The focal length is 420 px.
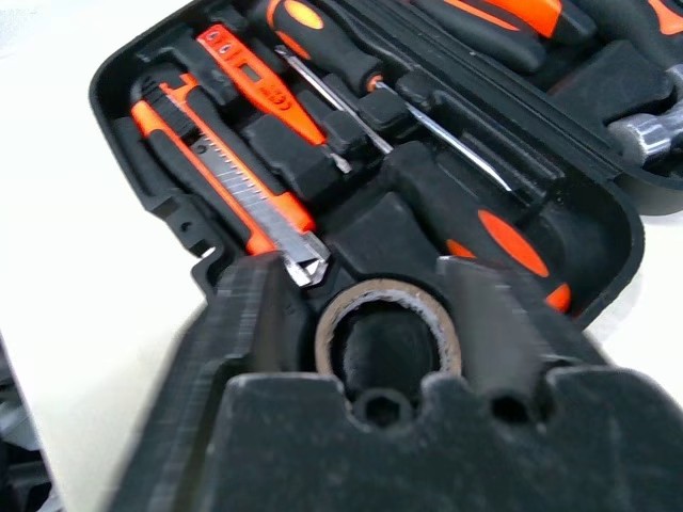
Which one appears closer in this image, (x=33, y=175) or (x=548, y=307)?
(x=548, y=307)

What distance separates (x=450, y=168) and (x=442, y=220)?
25 mm

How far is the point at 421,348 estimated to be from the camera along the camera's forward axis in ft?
0.49

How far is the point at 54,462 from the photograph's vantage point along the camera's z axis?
0.17 metres

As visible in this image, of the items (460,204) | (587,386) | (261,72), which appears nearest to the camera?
(587,386)

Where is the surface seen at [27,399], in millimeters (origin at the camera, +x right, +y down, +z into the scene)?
(-131, 62, 178)

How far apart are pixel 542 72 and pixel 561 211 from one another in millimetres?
70

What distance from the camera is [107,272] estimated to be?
0.20m

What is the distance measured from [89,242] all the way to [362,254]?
13.9 centimetres

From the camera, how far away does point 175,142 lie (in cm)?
19.9

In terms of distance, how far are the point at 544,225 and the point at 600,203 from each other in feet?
0.07

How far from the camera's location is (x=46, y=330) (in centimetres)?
19.0

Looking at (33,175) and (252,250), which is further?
(33,175)

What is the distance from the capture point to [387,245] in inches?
6.46

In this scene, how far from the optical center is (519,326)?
0.07 meters

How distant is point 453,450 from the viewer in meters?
0.05

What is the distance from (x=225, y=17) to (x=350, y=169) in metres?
0.12

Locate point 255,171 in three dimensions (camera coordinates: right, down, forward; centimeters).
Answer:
(-3.6, -3.7, 18.9)

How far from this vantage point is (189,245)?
0.563 feet

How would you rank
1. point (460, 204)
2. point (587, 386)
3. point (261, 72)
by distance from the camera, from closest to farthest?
point (587, 386), point (460, 204), point (261, 72)

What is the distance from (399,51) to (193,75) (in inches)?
4.15

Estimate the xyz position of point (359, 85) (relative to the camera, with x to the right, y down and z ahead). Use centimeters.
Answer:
(1.1, -7.9, 19.8)
